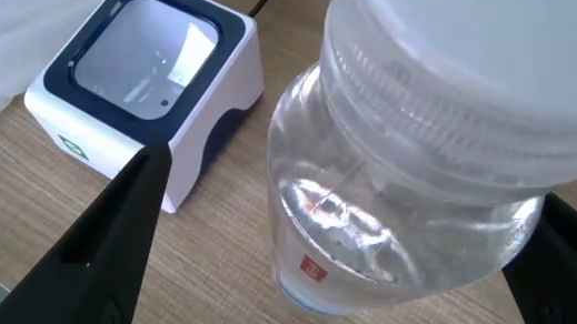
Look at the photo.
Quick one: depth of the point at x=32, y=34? about 0.226 m
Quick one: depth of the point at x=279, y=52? about 0.279 m
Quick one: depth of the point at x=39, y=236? about 0.214 m
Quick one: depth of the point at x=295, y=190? about 0.071 m
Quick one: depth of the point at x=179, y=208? about 0.224 m
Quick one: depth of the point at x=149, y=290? about 0.205 m
